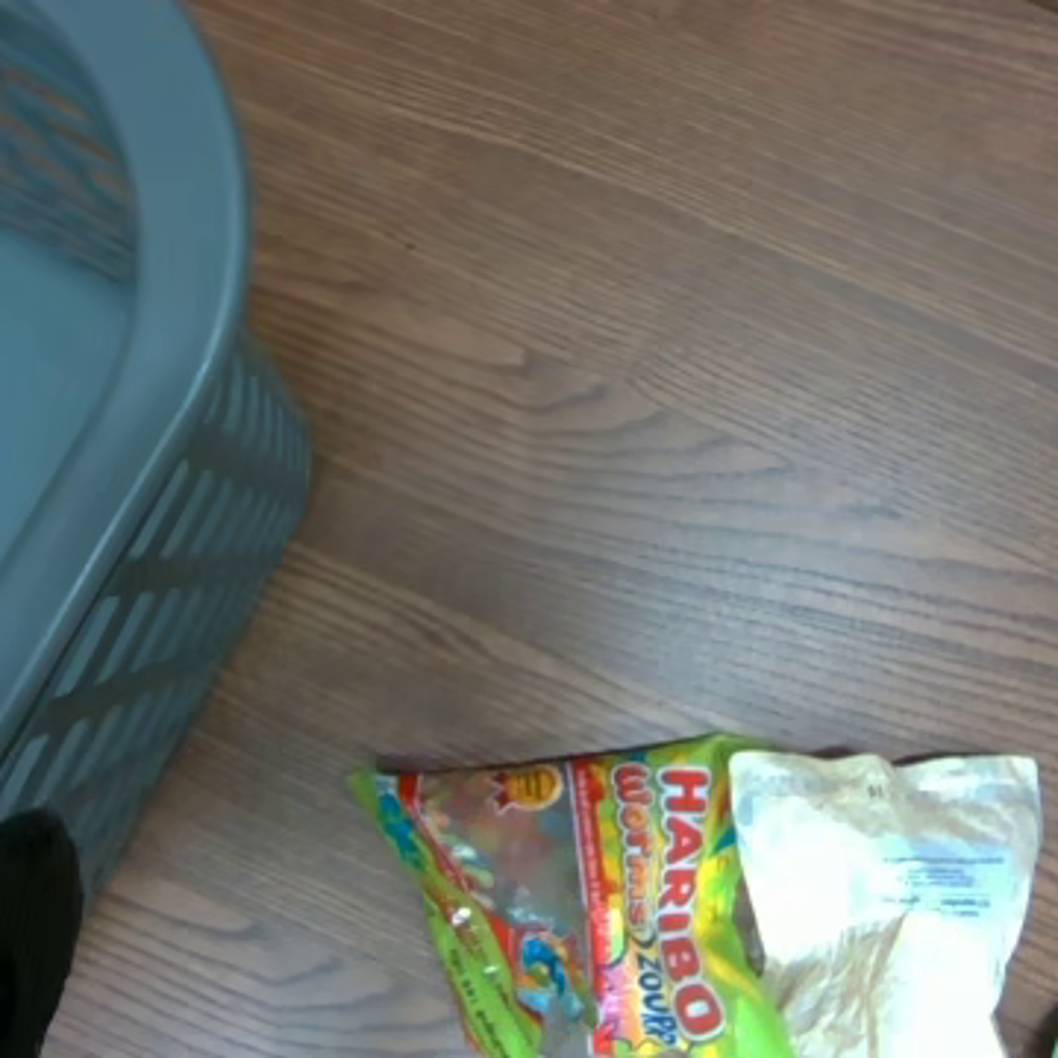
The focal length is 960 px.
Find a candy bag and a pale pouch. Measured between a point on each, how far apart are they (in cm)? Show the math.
Candy bag: at (568, 853), depth ≈ 39.2 cm
Pale pouch: at (889, 850), depth ≈ 38.2 cm
Gap in the image plane ≈ 12.9 cm
Depth gap = 39.2 − 38.2 = 1.0 cm
Distance = √(gap in the image plane² + depth gap²) = √(12.9² + 1.0²) = 12.9 cm
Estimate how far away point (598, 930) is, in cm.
37.2
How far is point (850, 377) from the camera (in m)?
0.444
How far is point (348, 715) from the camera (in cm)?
43.0
